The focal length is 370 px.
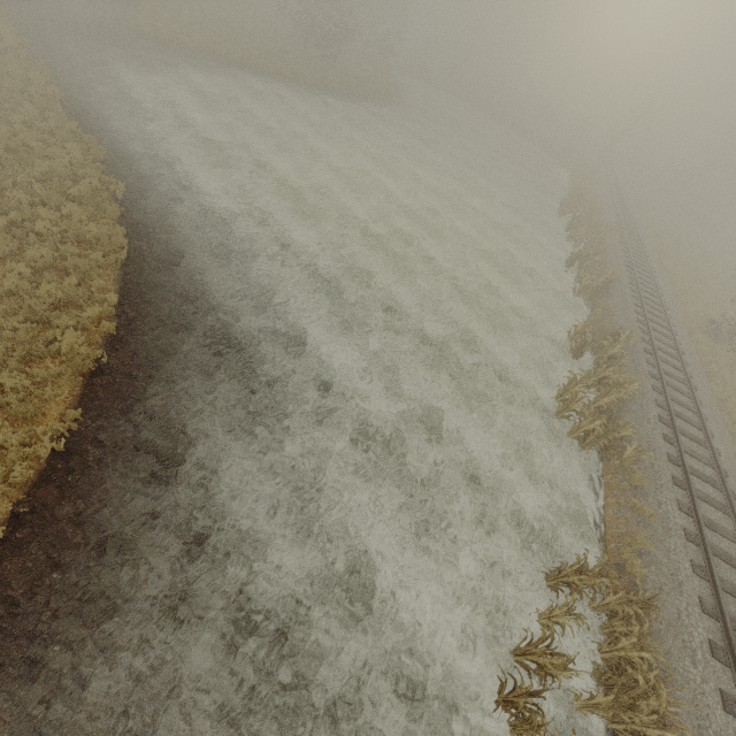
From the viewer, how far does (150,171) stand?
600 inches

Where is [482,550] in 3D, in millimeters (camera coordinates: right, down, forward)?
(2898, 4616, 9320)

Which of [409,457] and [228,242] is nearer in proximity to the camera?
[409,457]

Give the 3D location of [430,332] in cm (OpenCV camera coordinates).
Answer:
(248, -139, 1459)

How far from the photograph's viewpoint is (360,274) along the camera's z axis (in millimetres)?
15641

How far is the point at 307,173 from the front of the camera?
20641 mm

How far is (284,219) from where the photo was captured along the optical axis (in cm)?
1652

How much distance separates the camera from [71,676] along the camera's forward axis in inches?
222

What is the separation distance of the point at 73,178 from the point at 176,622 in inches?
581

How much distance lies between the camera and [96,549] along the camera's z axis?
670 cm

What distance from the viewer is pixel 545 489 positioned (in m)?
11.3

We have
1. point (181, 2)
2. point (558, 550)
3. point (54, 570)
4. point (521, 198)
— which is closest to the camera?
point (54, 570)

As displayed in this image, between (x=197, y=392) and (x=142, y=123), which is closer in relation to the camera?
(x=197, y=392)

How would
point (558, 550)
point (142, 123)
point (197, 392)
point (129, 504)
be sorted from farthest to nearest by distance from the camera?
point (142, 123) → point (558, 550) → point (197, 392) → point (129, 504)

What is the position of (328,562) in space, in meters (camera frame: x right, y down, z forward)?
(-0.85, 4.20, 7.93)

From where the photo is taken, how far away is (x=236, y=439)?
8977 mm

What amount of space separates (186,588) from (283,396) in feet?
16.0

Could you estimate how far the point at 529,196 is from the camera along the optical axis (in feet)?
106

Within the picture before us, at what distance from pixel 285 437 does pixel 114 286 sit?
6.78 meters

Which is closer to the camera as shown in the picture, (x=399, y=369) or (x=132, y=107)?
(x=399, y=369)
